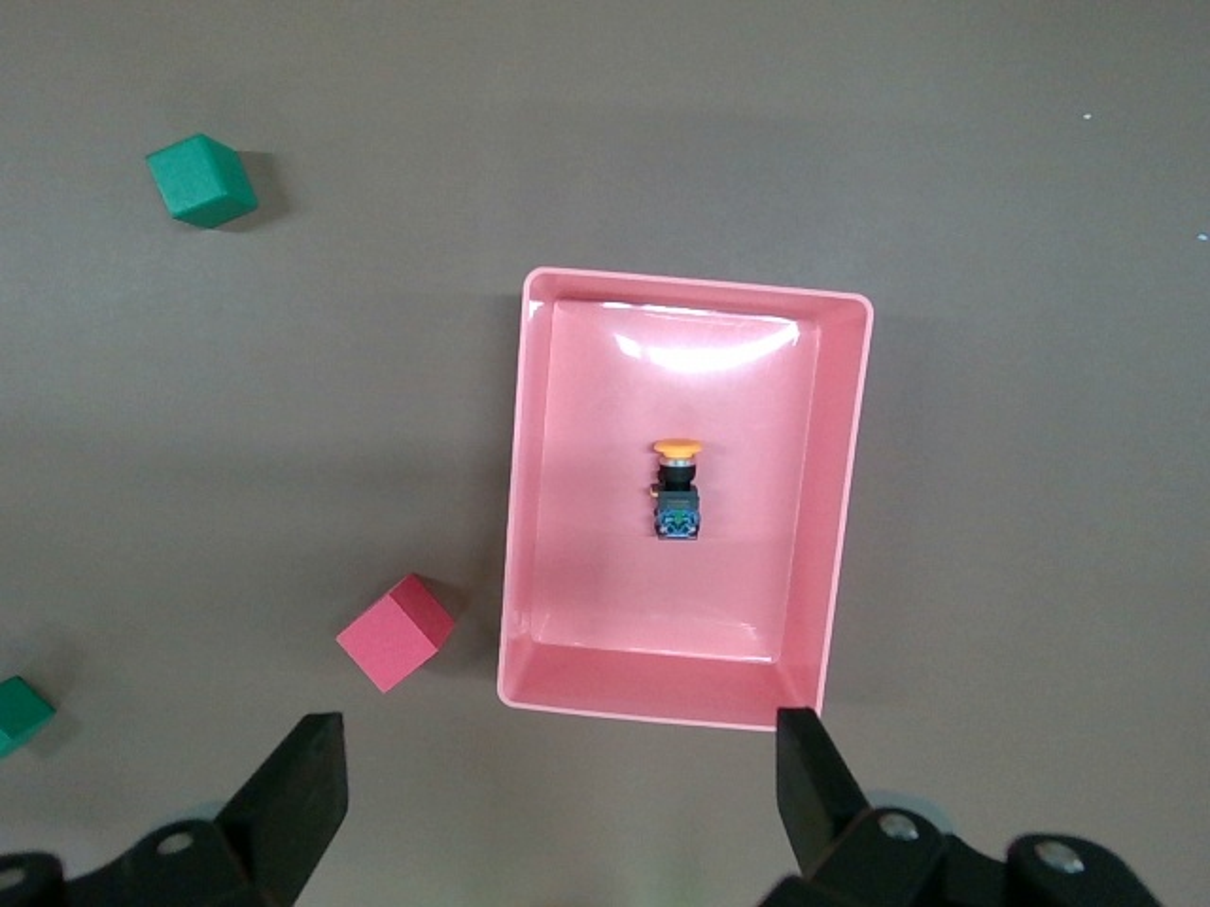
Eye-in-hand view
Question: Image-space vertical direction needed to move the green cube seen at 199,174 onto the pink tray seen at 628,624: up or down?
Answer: down

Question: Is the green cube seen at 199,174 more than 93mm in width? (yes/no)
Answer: no

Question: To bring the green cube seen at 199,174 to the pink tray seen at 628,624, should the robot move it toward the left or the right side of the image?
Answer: right

